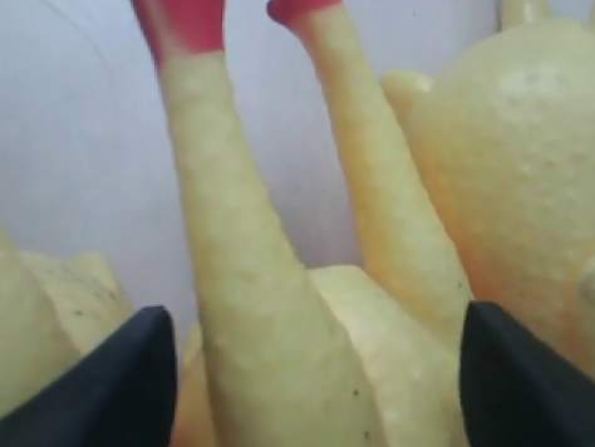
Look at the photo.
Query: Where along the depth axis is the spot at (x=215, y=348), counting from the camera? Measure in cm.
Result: 11.2 centimeters
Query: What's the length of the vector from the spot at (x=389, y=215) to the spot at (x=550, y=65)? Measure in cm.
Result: 5.6 centimeters
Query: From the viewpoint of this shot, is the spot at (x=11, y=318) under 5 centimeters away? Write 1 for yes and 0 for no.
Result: 0
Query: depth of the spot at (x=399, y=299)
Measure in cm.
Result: 14.6 centimeters
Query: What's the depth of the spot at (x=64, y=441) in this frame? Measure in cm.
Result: 7.6 centimeters
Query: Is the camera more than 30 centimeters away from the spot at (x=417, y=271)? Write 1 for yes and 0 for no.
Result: 0
